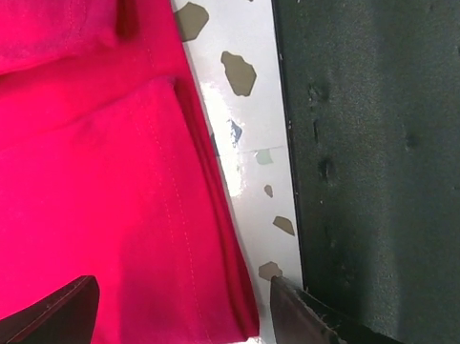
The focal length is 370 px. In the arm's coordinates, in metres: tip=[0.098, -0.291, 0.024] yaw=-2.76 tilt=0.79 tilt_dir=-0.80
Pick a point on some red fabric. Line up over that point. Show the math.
Red fabric: at (77, 170)
Going straight down, the gripper lands at: (190, 279)
Offset right in the picture ≈ -0.056 m
Offset up in the picture ≈ 0.046 m
Picture right, in the arm's axes = (cos(yaw), sin(yaw)) = (cos(-2.76), sin(-2.76)) = (-0.928, -0.372)
Picture up, in the arm's axes = (-sin(yaw), cos(yaw)) = (0.372, -0.928)
Move = offset right × picture right + offset up × picture up = -0.056 × (-0.928, -0.372) + 0.046 × (0.372, -0.928) = (0.069, -0.022) m
New position = tip + move = (0.098, -0.291) + (0.069, -0.022) = (0.167, -0.313) m
Distance to move = √(0.069² + (-0.022)²) = 0.072 m
Lined up to begin with (within 0.02 m)? 0.072 ≥ 0.02, so no
